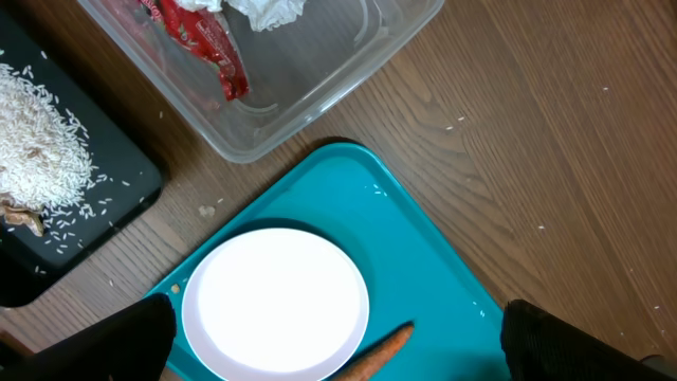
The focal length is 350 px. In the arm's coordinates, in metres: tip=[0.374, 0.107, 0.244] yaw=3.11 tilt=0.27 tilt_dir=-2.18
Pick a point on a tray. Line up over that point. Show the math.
Tray: pixel (340, 199)
Going straight down, the gripper lands at: (300, 170)
Offset right in the image ≈ 0.040 m
Offset up in the image ≈ -0.031 m
Image right, in the arm's axes = (cos(yaw), sin(yaw)) = (cos(3.11), sin(3.11)) = (-1.000, 0.032)
Image up, in the arm's axes = (-sin(yaw), cos(yaw)) = (-0.032, -1.000)
Move = offset right · image right + offset up · image up = 0.040 · (-1.000, 0.032) + (-0.031) · (-0.032, -1.000) = (-0.039, 0.032) m
Target = tip + move = (0.374, 0.107) + (-0.039, 0.032) = (0.335, 0.139) m
Distance to move = √((-0.039)² + 0.032²) = 0.050 m
Lined up already (within 0.02 m)? 0.050 ≥ 0.02, so no
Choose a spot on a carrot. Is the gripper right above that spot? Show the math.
Carrot: pixel (374, 359)
Going straight down, the gripper lands at: (300, 170)
Offset right in the image ≈ 0.079 m
Offset up in the image ≈ -0.211 m
Image right, in the arm's axes = (cos(yaw), sin(yaw)) = (cos(3.11), sin(3.11)) = (-1.000, 0.032)
Image up, in the arm's axes = (-sin(yaw), cos(yaw)) = (-0.032, -1.000)
Move = offset right · image right + offset up · image up = 0.079 · (-1.000, 0.032) + (-0.211) · (-0.032, -1.000) = (-0.072, 0.214) m
Target = tip + move = (0.374, 0.107) + (-0.072, 0.214) = (0.302, 0.321) m
Distance to move = √((-0.072)² + 0.214²) = 0.226 m
Lined up (within 0.02 m)? 0.226 ≥ 0.02, so no
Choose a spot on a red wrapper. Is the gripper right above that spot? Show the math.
Red wrapper: pixel (196, 28)
Going straight down, the gripper lands at: (300, 170)
Offset right in the image ≈ -0.080 m
Offset up in the image ≈ 0.117 m
Image right, in the arm's axes = (cos(yaw), sin(yaw)) = (cos(3.11), sin(3.11)) = (-1.000, 0.032)
Image up, in the arm's axes = (-sin(yaw), cos(yaw)) = (-0.032, -1.000)
Move = offset right · image right + offset up · image up = -0.080 · (-1.000, 0.032) + 0.117 · (-0.032, -1.000) = (0.076, -0.120) m
Target = tip + move = (0.374, 0.107) + (0.076, -0.120) = (0.450, -0.013) m
Distance to move = √(0.076² + (-0.120)²) = 0.142 m
Lined up (within 0.02 m)? 0.142 ≥ 0.02, so no
